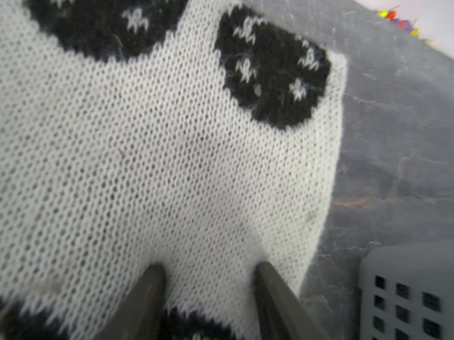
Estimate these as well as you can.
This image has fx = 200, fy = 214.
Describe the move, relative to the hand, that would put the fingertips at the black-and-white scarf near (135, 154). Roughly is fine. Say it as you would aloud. left three centimetres, up five centimetres and forward one centimetre
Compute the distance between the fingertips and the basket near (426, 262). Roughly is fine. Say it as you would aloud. eleven centimetres
